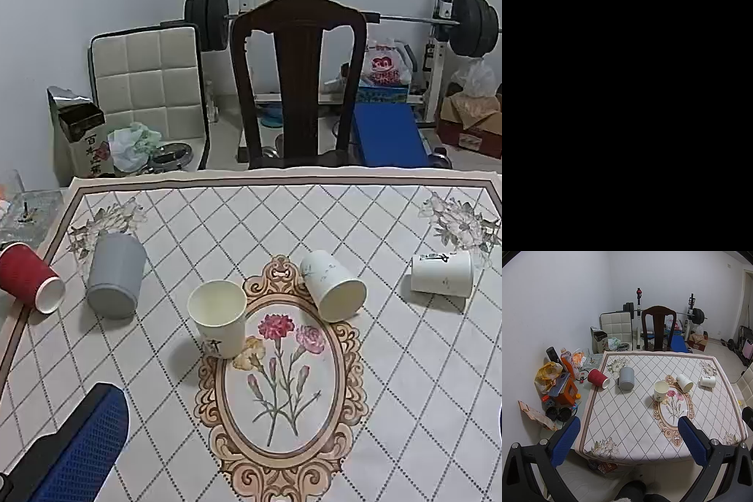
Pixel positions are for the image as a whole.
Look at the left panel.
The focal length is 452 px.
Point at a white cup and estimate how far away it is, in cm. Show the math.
Pixel: (332, 286)
Edge pixels: (318, 250), (350, 317)
Span in pixels = √((350 − 318)² + (317 − 250)²) = 74 px
Physical span ≈ 10.3 cm
Depth = focal length × physical span / span in pixels = 452 × 10.3 / 74 = 62.9 cm
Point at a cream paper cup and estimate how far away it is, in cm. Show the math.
Pixel: (219, 319)
Edge pixels: (215, 343), (217, 280)
Span in pixels = √((217 − 215)² + (343 − 280)²) = 63 px
Physical span ≈ 7.9 cm
Depth = focal length × physical span / span in pixels = 452 × 7.9 / 63 = 56.7 cm
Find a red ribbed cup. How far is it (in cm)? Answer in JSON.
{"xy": [27, 277], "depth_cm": 57.9}
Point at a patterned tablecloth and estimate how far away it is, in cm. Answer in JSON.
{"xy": [427, 421], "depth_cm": 51.5}
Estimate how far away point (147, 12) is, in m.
1.89
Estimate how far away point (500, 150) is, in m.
2.22
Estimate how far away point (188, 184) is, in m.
0.84
